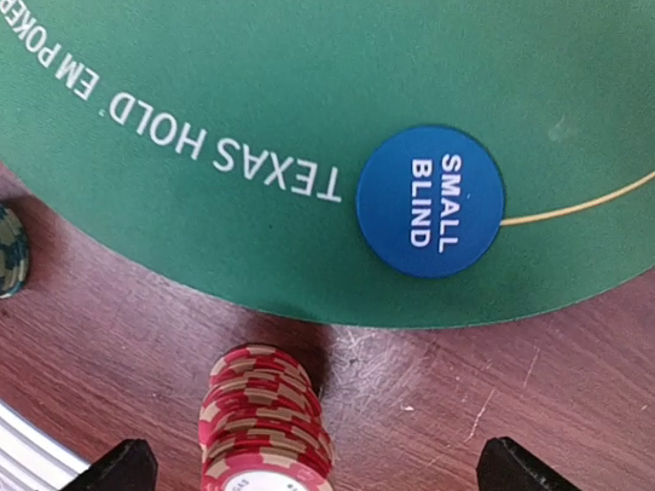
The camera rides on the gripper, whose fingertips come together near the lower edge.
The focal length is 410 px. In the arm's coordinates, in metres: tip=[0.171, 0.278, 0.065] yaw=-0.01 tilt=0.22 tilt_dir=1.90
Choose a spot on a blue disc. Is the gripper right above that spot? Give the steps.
Blue disc: pixel (430, 202)
Going straight down, the gripper lands at: (321, 423)
Error right in the picture ≈ 0.033 m
Error up in the picture ≈ 0.060 m
Picture right, in the arm's axes = (cos(yaw), sin(yaw)) = (cos(-0.01), sin(-0.01)) = (1.000, -0.010)
Picture up, in the arm's axes = (-sin(yaw), cos(yaw)) = (0.010, 1.000)
Move = error right × picture right + error up × picture up = 0.033 × (1.000, -0.010) + 0.060 × (0.010, 1.000) = (0.034, 0.060) m
Target = tip + move = (0.171, 0.278) + (0.034, 0.060) = (0.205, 0.338) m
Length of the move = √(0.034² + 0.060²) = 0.069 m
Lined up (within 0.02 m)? 0.069 ≥ 0.02, so no
